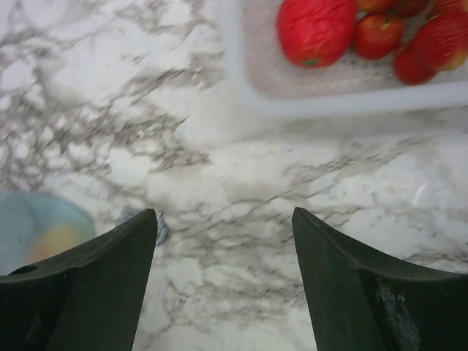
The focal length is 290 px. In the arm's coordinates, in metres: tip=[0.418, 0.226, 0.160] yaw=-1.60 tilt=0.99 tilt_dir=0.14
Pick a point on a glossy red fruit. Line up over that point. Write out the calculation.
Glossy red fruit: pixel (316, 28)
Going straight down, the gripper lands at: (265, 210)
Gap right in the picture ≈ 0.053 m
Gap up in the picture ≈ 0.138 m
Picture right, in the arm's axes = (cos(yaw), sin(yaw)) = (cos(-1.60), sin(-1.60)) = (-0.029, -1.000)
Picture up, in the arm's axes = (-sin(yaw), cos(yaw)) = (1.000, -0.029)
Move = gap right · picture right + gap up · picture up = 0.053 · (-0.029, -1.000) + 0.138 · (1.000, -0.029) = (0.136, -0.057) m
Goal = tip + move = (0.418, 0.226) + (0.136, -0.057) = (0.554, 0.169) m
Length of the move = √(0.136² + (-0.057)²) = 0.147 m
Lined up to begin with (within 0.02 m)? 0.147 ≥ 0.02, so no
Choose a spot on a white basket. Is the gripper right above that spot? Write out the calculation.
White basket: pixel (353, 87)
Going straight down, the gripper lands at: (265, 210)
Gap right in the picture ≈ 0.088 m
Gap up in the picture ≈ 0.114 m
Picture right, in the arm's axes = (cos(yaw), sin(yaw)) = (cos(-1.60), sin(-1.60)) = (-0.029, -1.000)
Picture up, in the arm's axes = (-sin(yaw), cos(yaw)) = (1.000, -0.029)
Move = gap right · picture right + gap up · picture up = 0.088 · (-0.029, -1.000) + 0.114 · (1.000, -0.029) = (0.111, -0.091) m
Goal = tip + move = (0.418, 0.226) + (0.111, -0.091) = (0.529, 0.135) m
Length of the move = √(0.111² + (-0.091)²) = 0.144 m
Lined up (within 0.02 m)? 0.144 ≥ 0.02, so no
